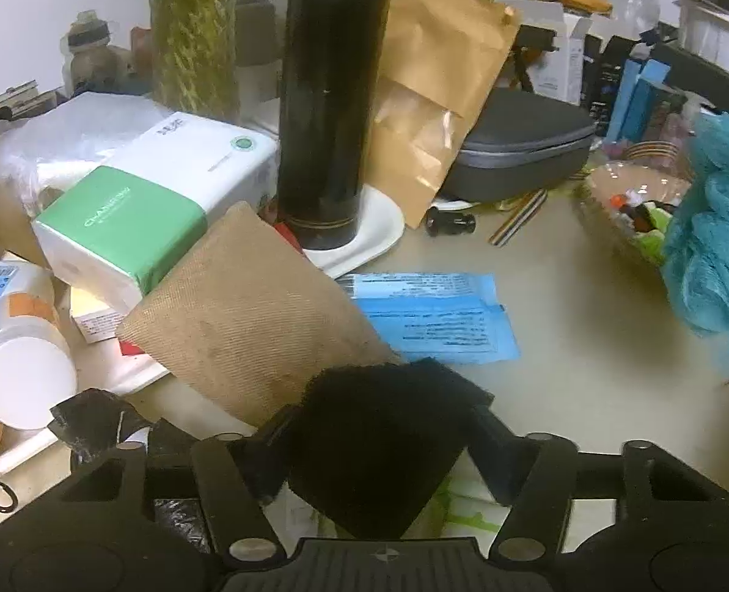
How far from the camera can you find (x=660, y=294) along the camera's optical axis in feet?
1.12

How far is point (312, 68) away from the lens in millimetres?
246

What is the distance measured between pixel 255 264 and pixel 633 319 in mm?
285

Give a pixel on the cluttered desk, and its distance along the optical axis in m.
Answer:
(604, 368), 0.275 m

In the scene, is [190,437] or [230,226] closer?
[190,437]

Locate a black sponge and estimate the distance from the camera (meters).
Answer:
(384, 453), 0.128 meters

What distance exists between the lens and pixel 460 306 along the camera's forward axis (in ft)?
0.91

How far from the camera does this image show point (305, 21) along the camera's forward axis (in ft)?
0.74

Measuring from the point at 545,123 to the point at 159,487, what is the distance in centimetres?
41.7

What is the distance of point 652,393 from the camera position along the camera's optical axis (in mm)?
260

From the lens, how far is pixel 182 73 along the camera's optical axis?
30.2cm

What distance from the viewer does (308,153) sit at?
0.28 meters

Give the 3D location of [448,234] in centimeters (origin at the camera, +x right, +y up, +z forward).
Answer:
(6.9, 5.1, 36.9)

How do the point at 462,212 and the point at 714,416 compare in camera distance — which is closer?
the point at 714,416

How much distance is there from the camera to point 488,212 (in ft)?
1.29

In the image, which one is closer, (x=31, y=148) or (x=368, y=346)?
(x=368, y=346)

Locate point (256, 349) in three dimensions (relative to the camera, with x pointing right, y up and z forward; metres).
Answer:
(-0.049, -0.024, 0.203)

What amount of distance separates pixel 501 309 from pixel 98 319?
0.25 meters

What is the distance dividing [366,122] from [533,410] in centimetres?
21.4
